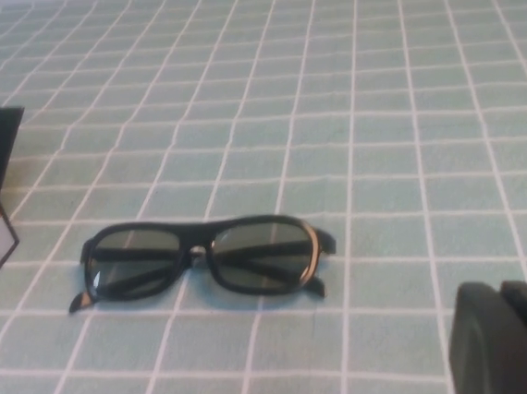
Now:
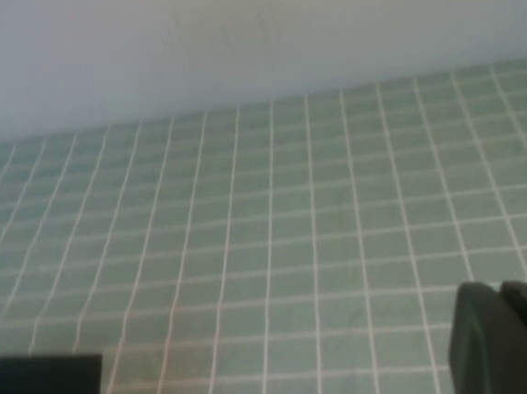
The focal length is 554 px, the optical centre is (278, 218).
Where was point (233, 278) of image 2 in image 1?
[200, 105]
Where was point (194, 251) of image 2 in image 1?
[162, 86]
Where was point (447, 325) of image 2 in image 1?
[446, 140]
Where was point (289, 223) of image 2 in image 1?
[275, 65]
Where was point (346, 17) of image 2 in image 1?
out of view
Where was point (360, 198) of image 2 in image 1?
[359, 46]
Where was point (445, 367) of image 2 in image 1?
[437, 174]
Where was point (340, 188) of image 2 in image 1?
[338, 39]
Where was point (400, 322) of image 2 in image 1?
[389, 138]
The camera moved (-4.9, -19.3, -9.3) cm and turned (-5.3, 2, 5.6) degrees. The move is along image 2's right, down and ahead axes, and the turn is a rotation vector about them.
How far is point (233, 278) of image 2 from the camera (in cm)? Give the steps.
In image 1: (200, 105)
Lens distortion: small
With the camera's turn undone = (200, 105) rotated by (5.3, -2, -5.6) degrees = (165, 59)
Disparity in y = 59 − 278 = -219 px
Pixels from centre = 59 − 218 = -159 px
Depth = (focal length × move down − pixels from centre × move ahead) ÷ disparity = (554 × (-19.3) − (-159) × (-9.3)) ÷ (-219) = (-10692.2 − 1478.7) ÷ (-219) = -12170.9 ÷ (-219) = 55.6 cm
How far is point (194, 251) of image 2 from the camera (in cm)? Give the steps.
In image 1: (162, 86)
Lens distortion: small
With the camera's turn undone = (162, 86) rotated by (5.3, -2, -5.6) degrees = (123, 43)
Disparity in y = 43 − 251 = -208 px
Pixels from centre = 43 − 218 = -175 px
Depth = (focal length × move down − pixels from centre × move ahead) ÷ disparity = (554 × (-19.3) − (-175) × (-9.3)) ÷ (-208) = (-10692.2 − 1627.5) ÷ (-208) = -12319.7 ÷ (-208) = 59.2 cm
